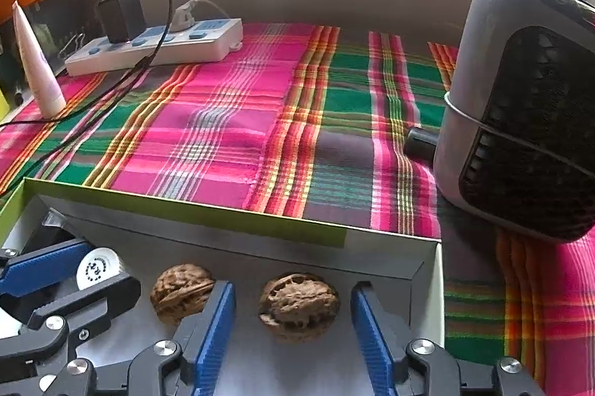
Operator: To guard the walnut against a sideways collision with the power strip, on which side of the walnut should a bumper go, right or left?
Robot: left
Operator: Is the left half of the image free of the power strip?
Robot: no
Operator: Suppose a depth sensor's output is colored so far things are bright and near things are dark. Which of the walnut or the power strip shows up brighter?
Robot: the power strip
Operator: Moving at the same steady speed straight from the camera, which could the gripper reach last, the walnut or the power strip?
Robot: the power strip
